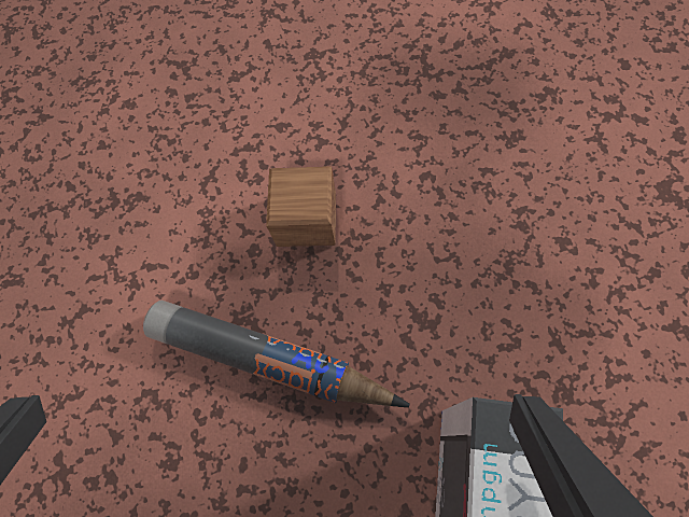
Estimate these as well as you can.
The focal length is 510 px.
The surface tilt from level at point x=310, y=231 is 90 degrees.
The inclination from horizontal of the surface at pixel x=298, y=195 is 0 degrees.
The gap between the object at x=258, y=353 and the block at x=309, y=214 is 3.4 cm.
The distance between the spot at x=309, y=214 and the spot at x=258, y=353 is 5.0 cm.
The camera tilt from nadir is 20 degrees.
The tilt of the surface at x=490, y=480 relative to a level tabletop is 0 degrees.
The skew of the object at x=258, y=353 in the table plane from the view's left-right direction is 19 degrees.
